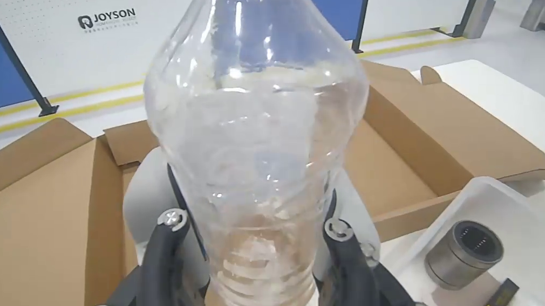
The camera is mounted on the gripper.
1. Work out how long the metal bushing at (x=469, y=248) is. No need to be exact.
82 millimetres
2. please estimate depth for the cardboard box at (x=38, y=247)
No need to be exact.
288 millimetres
3. The metal bushing at (x=469, y=248) to the cardboard box at (x=38, y=247), how far? No need to be exact.
477 millimetres
4. What depth does the camera see the bottle at? No need to be exact.
72 millimetres
5. Would the metal bushing at (x=469, y=248) make it through a 26 millimetres-wide passage? Reply YES or NO.
NO
